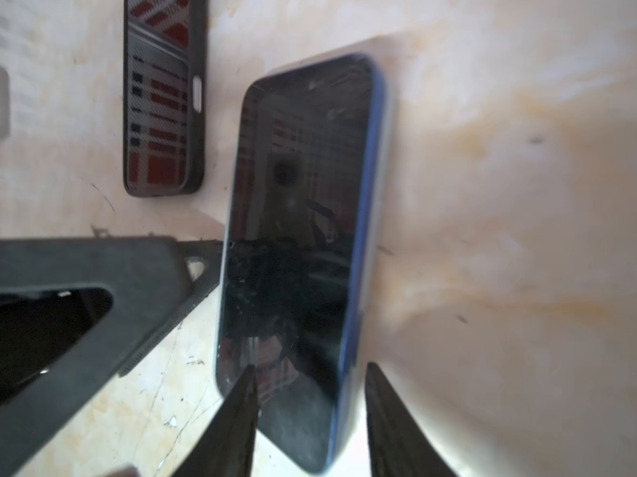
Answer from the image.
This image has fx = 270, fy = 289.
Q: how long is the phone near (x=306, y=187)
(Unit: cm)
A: 14.7 cm
